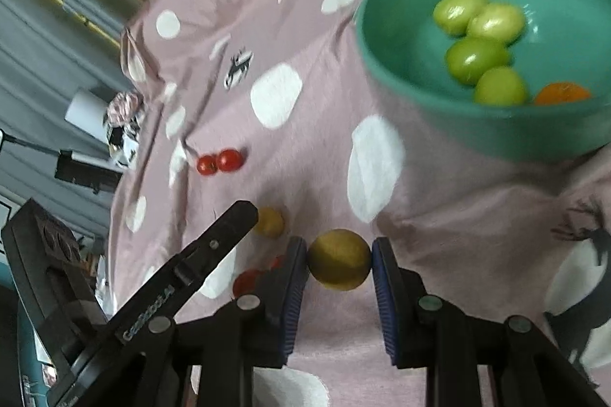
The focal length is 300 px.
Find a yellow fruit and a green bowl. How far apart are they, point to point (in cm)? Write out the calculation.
Yellow fruit: pixel (337, 260), depth ~ 11.1 cm
Green bowl: pixel (511, 130), depth ~ 10.7 cm
Offset across the image ~ 8.6 cm
Depth offset = 11.1 - 10.7 = 0.4 cm
Straight-line distance = sqrt(offset across the image**2 + depth offset**2) = sqrt(8.6**2 + 0.4**2) = 8.6 cm
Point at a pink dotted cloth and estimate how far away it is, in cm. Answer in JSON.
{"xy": [436, 203], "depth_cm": 15.1}
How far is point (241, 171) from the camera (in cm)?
31.7
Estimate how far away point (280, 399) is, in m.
0.17
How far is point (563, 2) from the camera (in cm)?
16.3
